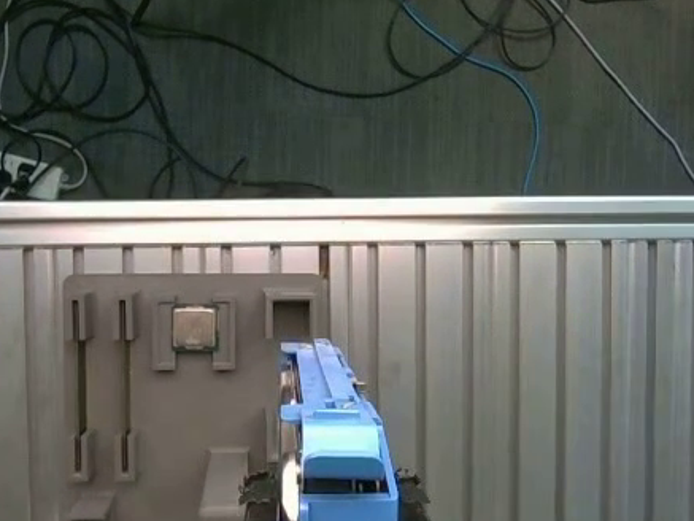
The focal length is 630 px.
Q1. 9.6 inches — is the spot at (x=610, y=232) closer than that to the camera?
(1) Yes
(2) No
A1. (2) No

Q2. Estimate the distance from the camera to the disk near (x=289, y=497).
(1) 5.1 inches
(2) 3.4 inches
A2. (1) 5.1 inches

Q3. Quick one: the spot at (x=258, y=173) or the spot at (x=11, y=405), which is farther out from the camera?
(1) the spot at (x=258, y=173)
(2) the spot at (x=11, y=405)
A3. (1) the spot at (x=258, y=173)

Q4. Let me know the depth of the spot at (x=2, y=84).
(1) 108.8 inches
(2) 239.2 inches
(3) 49.5 inches
(4) 525.8 inches
A4. (3) 49.5 inches

Q5. what depth is the spot at (x=661, y=54) at
(1) 13.3 inches
(2) 21.7 inches
(3) 35.2 inches
(4) 57.3 inches
A5. (4) 57.3 inches

